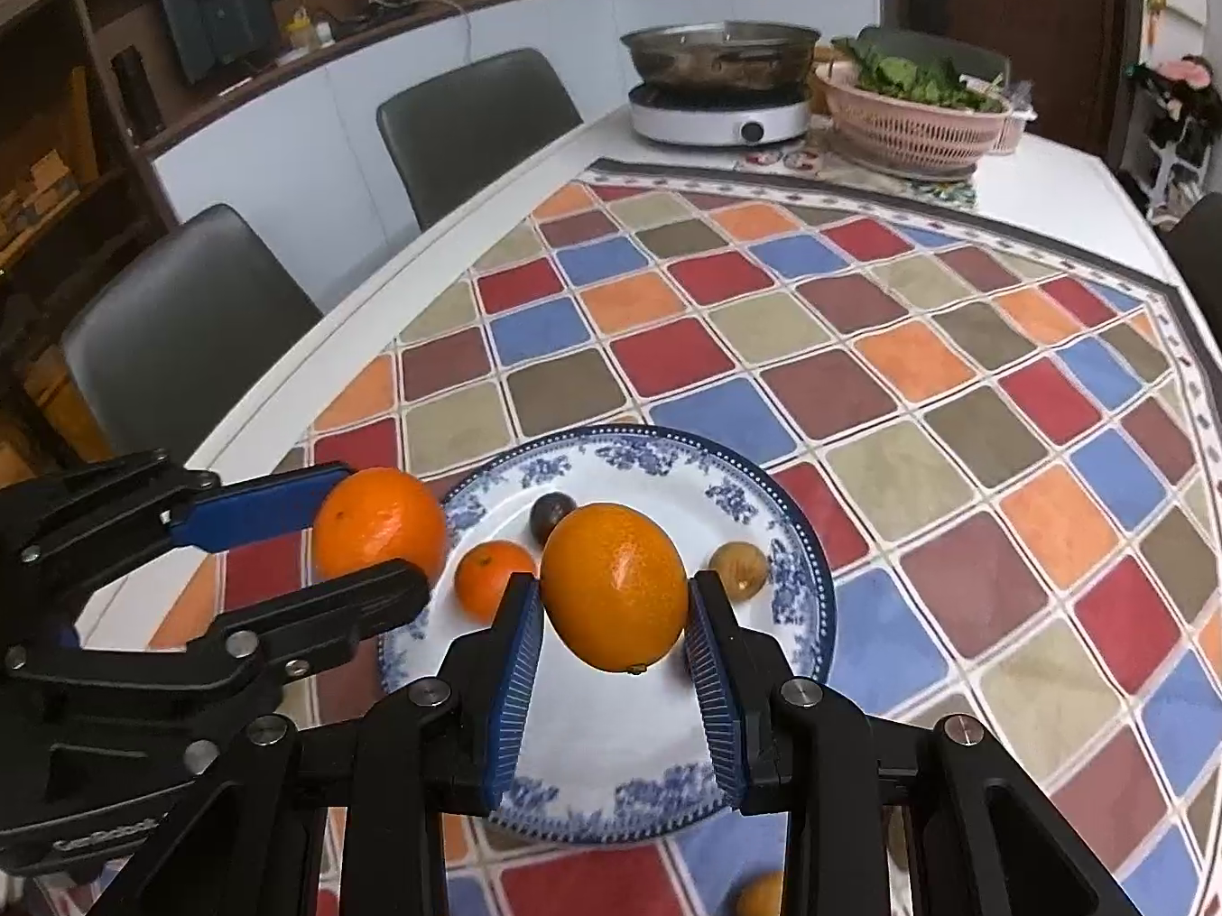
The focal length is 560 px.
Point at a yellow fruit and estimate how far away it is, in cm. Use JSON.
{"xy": [612, 576], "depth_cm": 10.9}
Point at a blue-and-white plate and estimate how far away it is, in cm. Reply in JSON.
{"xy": [612, 755], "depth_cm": 20.9}
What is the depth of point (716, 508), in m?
0.281
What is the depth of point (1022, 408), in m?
0.299
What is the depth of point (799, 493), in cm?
28.8
